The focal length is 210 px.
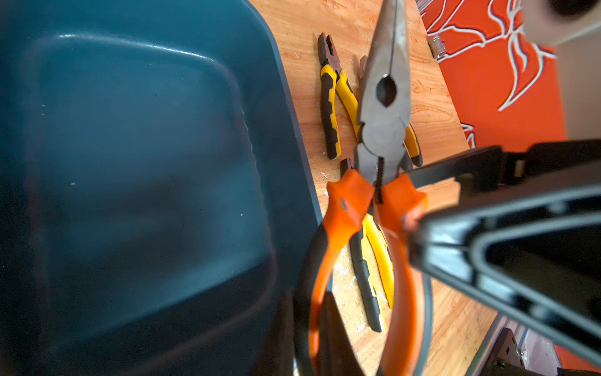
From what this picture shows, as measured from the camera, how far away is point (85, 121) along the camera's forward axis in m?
0.142

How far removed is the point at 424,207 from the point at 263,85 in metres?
0.158

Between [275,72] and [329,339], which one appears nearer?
[329,339]

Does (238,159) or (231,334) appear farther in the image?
(238,159)

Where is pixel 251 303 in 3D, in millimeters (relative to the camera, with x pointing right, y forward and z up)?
(-41, 170, -91)

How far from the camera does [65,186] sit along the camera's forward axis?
12.9 cm

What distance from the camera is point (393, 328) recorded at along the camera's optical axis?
0.079 metres

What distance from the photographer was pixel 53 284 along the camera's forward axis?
118 mm

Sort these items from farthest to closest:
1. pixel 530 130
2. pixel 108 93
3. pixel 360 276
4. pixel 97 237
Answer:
pixel 530 130 → pixel 360 276 → pixel 108 93 → pixel 97 237

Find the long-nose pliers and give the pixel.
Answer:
(383, 130)

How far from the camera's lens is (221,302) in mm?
159

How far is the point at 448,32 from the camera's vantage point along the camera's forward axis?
1.891ft

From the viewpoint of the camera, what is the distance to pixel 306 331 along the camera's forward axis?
7.8 centimetres

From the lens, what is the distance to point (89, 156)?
0.454 feet

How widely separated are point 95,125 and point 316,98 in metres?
0.214

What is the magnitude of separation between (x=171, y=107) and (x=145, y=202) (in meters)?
0.075

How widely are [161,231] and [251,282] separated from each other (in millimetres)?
78

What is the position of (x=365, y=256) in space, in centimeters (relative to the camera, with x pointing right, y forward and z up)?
(7.5, 24.9, -8.1)
